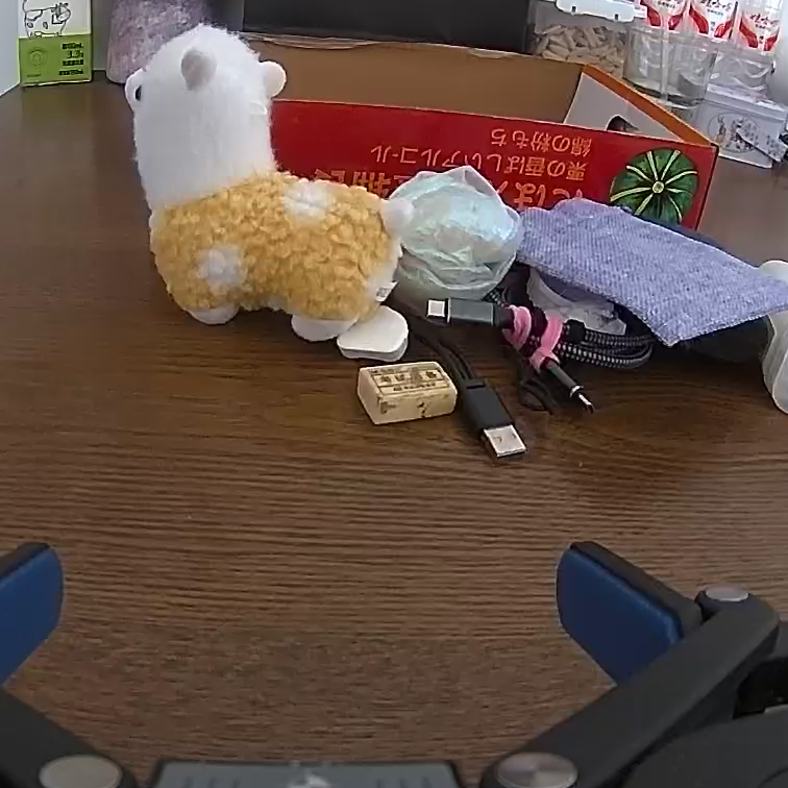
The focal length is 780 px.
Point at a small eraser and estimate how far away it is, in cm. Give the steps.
Position in the image: (412, 390)
Opposite edges: (359, 396), (454, 388)
Apparent span = sqrt((454 - 359)**2 + (396 - 388)**2) = 95 px
Actual span ~ 3.5 cm
Depth = focal length * actual span / apparent span = 780 * 3.5 / 95 = 28.7 cm
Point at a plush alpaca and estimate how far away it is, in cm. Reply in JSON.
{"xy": [239, 230], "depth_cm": 29.3}
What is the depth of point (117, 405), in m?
0.275
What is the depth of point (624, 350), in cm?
31.2
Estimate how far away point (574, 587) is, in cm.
12.3
